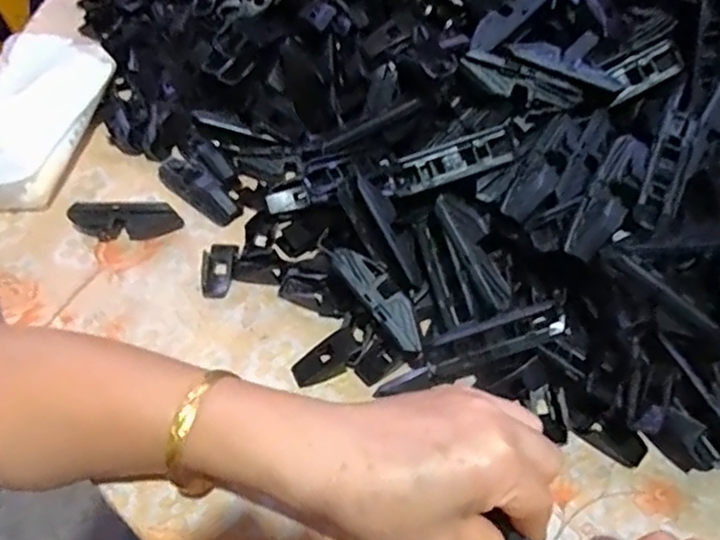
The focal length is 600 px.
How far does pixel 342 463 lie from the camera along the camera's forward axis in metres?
0.233

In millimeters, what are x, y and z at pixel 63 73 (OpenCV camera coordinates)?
(-220, -145, 457)

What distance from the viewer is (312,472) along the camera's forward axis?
0.769 feet

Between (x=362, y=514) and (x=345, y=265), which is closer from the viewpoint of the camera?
(x=362, y=514)

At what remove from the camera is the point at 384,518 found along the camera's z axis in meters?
0.228

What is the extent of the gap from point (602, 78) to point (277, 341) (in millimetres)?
241

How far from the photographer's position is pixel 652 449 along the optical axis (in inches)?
12.16

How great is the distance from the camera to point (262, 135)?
42.6cm

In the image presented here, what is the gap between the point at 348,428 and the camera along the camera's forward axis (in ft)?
0.812

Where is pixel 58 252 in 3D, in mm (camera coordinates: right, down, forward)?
(-201, -11, 406)

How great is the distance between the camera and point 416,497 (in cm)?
22.7

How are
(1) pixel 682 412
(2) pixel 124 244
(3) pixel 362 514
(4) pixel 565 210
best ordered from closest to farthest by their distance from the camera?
(3) pixel 362 514 → (1) pixel 682 412 → (4) pixel 565 210 → (2) pixel 124 244

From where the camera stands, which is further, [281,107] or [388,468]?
[281,107]

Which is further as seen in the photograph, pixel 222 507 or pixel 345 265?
pixel 345 265

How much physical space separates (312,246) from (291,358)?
7.8 cm

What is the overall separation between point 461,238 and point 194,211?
18.8 centimetres

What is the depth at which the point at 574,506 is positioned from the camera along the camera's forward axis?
0.964 ft

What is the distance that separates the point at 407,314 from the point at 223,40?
0.244 metres

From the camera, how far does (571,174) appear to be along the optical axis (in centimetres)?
33.9

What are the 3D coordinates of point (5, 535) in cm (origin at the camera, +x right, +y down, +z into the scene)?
(-56.6, 42.5, 95.9)

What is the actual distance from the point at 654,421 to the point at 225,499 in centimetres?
21.6

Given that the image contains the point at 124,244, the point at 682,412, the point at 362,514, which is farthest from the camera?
the point at 124,244

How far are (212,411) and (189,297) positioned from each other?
0.136 m
